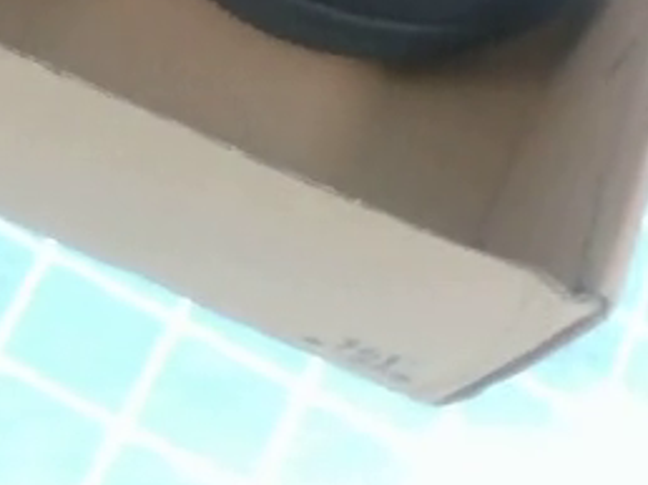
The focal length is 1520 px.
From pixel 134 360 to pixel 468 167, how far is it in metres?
0.133

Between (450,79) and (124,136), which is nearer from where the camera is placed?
(124,136)

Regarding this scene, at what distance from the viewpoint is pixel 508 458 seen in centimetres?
51.3

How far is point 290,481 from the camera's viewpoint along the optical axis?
19.40 inches

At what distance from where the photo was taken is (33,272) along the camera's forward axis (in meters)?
0.494

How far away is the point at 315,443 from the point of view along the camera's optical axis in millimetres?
499

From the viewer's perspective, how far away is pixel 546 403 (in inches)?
20.57

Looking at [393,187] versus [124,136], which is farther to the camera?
[393,187]

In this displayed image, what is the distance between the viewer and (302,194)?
1.260ft

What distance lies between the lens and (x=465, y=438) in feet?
1.679

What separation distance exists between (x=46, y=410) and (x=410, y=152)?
0.494 feet

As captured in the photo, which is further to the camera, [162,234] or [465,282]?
[162,234]

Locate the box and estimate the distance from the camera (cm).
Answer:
[89, 152], 41.4 cm

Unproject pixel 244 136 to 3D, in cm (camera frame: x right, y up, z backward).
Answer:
(-2.7, 3.6, -51.0)

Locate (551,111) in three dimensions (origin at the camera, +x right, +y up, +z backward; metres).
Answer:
(0.076, 0.044, -0.516)

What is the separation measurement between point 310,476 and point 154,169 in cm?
13.6

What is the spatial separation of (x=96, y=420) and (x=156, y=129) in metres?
0.137

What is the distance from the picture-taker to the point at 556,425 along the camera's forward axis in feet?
1.710
